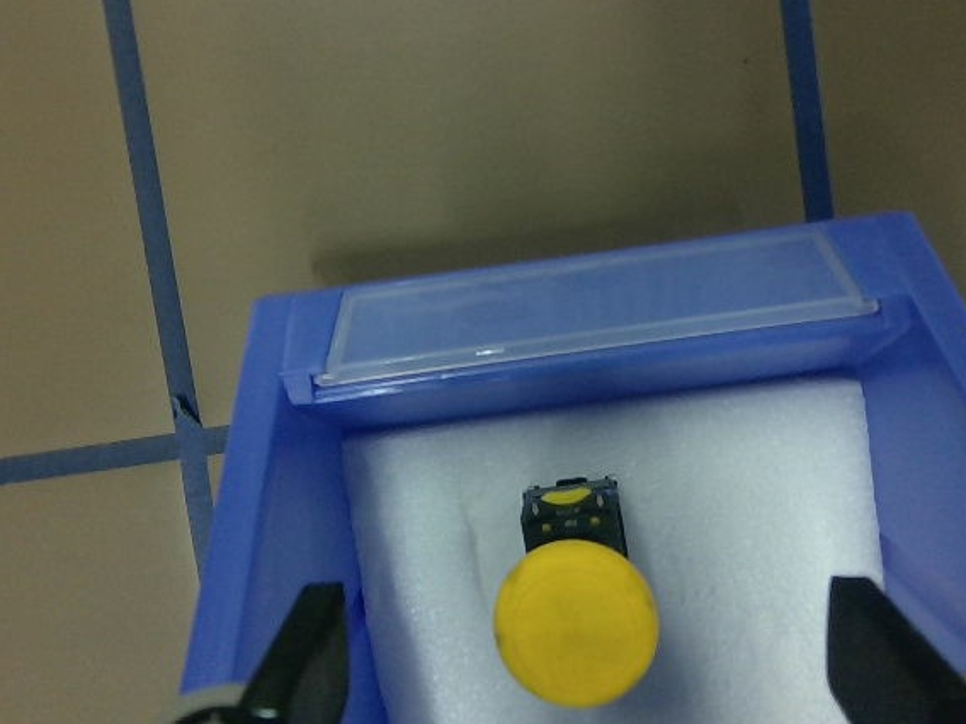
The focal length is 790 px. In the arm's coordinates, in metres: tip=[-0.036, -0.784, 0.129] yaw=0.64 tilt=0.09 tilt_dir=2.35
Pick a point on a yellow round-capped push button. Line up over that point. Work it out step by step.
Yellow round-capped push button: pixel (573, 617)
Going straight down, the gripper lands at: (576, 569)
Error right in the picture ≈ -0.001 m
Error up in the picture ≈ -0.011 m
Picture right, in the arm's axes = (cos(yaw), sin(yaw)) = (cos(0.64), sin(0.64)) = (0.802, 0.597)
Picture up, in the arm's axes = (-sin(yaw), cos(yaw)) = (-0.597, 0.802)
Move = error right * picture right + error up * picture up = -0.001 * (0.802, 0.597) + (-0.011) * (-0.597, 0.802) = (0.006, -0.009) m
New position = tip + move = (-0.036, -0.784) + (0.006, -0.009) = (-0.030, -0.793) m
Distance to move = sqrt(0.006^2 + (-0.009)^2) = 0.011 m
Lined up already (within 0.02 m)? 0.011 < 0.02, so yes
